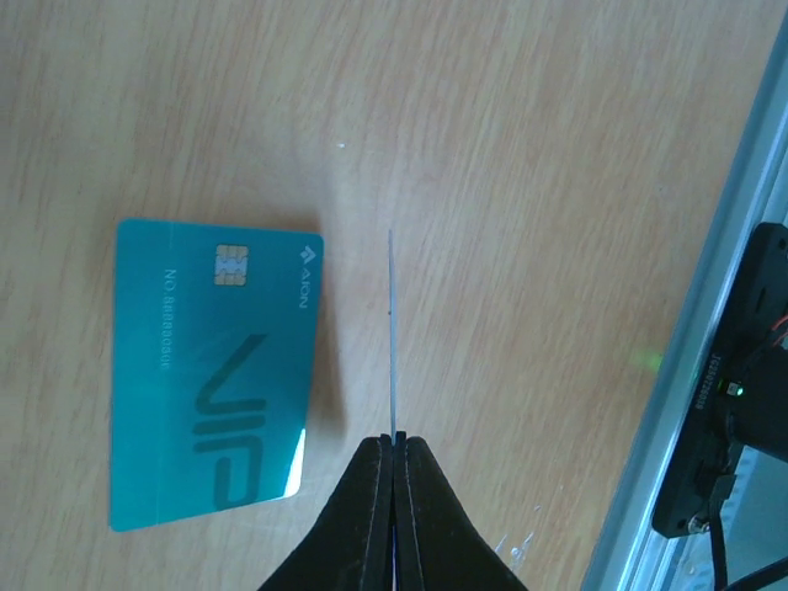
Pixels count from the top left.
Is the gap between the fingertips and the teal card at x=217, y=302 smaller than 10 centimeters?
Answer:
Yes
